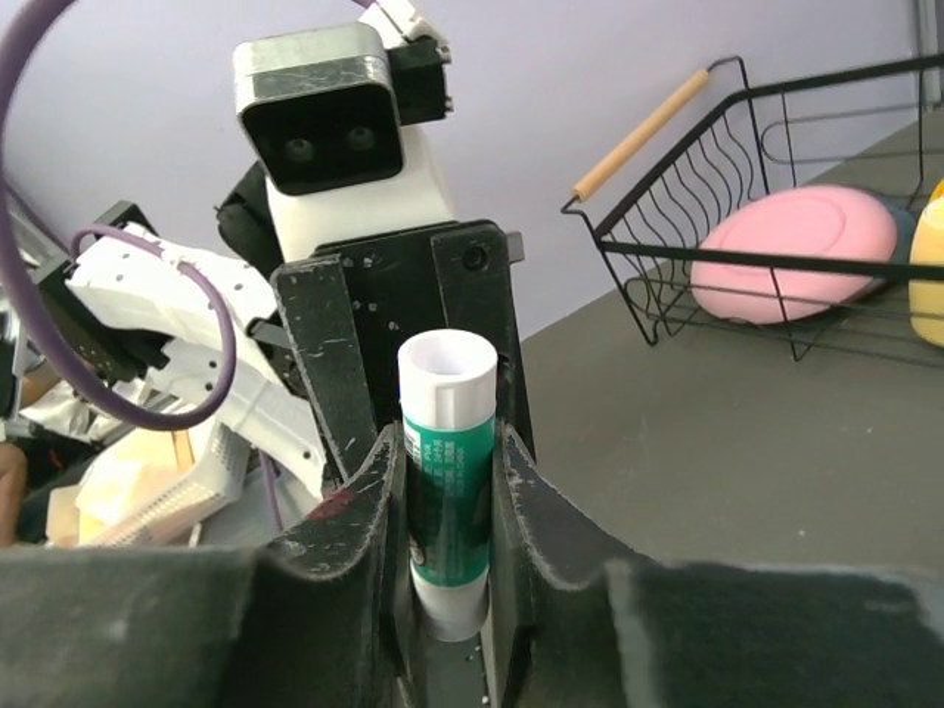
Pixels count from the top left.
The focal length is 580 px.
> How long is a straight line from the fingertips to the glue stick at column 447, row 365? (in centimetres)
4
